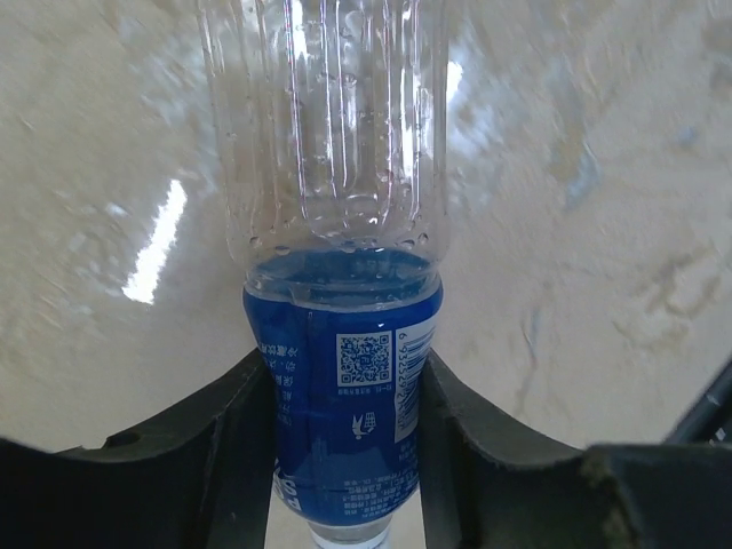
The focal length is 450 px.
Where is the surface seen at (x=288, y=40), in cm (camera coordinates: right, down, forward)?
(-2.6, -7.4, 13.8)

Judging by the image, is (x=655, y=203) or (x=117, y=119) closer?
(x=117, y=119)

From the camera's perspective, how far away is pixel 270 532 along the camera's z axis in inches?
8.56

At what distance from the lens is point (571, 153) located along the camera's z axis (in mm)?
174

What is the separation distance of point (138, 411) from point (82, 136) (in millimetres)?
106

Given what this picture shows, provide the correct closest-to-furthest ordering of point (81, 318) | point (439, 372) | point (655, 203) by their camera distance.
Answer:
point (439, 372)
point (81, 318)
point (655, 203)

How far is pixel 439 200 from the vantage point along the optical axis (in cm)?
16.9

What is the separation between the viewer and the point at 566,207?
0.182m

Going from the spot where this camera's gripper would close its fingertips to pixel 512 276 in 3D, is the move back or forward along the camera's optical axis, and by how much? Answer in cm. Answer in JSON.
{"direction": "forward", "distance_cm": 4.1}

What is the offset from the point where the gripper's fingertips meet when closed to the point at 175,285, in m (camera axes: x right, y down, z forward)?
(-0.064, -0.022, 0.015)

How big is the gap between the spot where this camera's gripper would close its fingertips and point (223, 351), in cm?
5.9

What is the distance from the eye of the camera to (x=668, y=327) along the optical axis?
0.715 ft

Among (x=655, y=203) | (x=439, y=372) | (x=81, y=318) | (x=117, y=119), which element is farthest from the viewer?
(x=655, y=203)

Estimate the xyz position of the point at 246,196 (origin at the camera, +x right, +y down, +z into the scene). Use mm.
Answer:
(-44, -29, 155)

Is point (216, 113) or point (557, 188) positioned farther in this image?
point (557, 188)

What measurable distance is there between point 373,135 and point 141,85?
0.075 meters

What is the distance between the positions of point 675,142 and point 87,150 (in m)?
0.219

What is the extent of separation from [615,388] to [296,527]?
0.577 feet

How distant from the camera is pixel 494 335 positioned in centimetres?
19.9

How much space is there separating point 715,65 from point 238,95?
0.180 metres

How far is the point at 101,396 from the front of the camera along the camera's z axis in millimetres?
174

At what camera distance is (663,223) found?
0.194 metres

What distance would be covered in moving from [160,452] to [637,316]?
0.216m

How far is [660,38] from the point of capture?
0.163 meters

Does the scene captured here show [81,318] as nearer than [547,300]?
Yes

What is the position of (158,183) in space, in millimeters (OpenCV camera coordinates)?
(-72, -32, 149)

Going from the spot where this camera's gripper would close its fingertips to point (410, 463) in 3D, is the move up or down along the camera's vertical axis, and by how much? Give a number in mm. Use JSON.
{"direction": "down", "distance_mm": 27}
